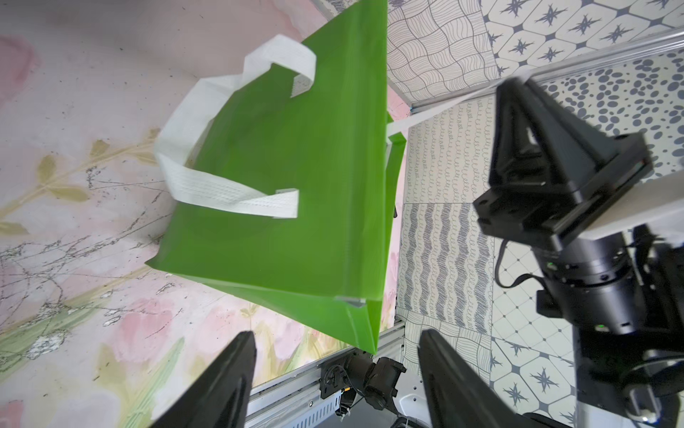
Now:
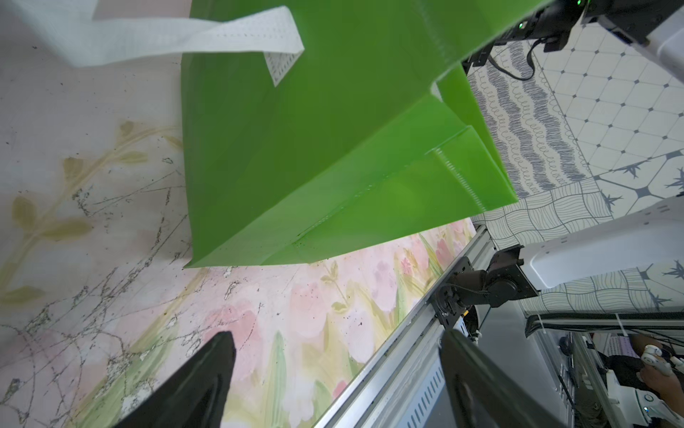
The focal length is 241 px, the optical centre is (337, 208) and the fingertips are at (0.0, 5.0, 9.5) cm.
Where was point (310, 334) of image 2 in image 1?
[207, 350]
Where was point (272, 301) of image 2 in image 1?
[191, 311]
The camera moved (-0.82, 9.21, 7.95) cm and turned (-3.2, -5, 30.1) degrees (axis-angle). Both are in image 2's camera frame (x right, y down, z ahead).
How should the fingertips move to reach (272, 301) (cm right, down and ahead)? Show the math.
Same point in image 1: (191, 311)
Lens distortion: small
Without the rotation = (191, 311) rotated by (3.2, 5, -30.1) degrees = (283, 342)
Disparity in y = 342 - 301 = 41 px
Pixels from centre = 342 - 208 = 134 px
Depth = (focal length * move down - pixels from centre * move ahead) / disparity = (241 * 9.21 - 134 * 7.95) / 41 = (2219.61 - 1065.3) / 41 = 1154.31 / 41 = 28.2 cm
Right of the camera ≈ -7.7 cm
Down from the camera ≈ 10.3 cm
From the fingertips = (right, down, depth) - fingertips = (-7.7, 10.3, 28.2) - (0.0, 5.0, 9.5) = (-7.7, 5.3, 18.7) cm
Between the fingers? no
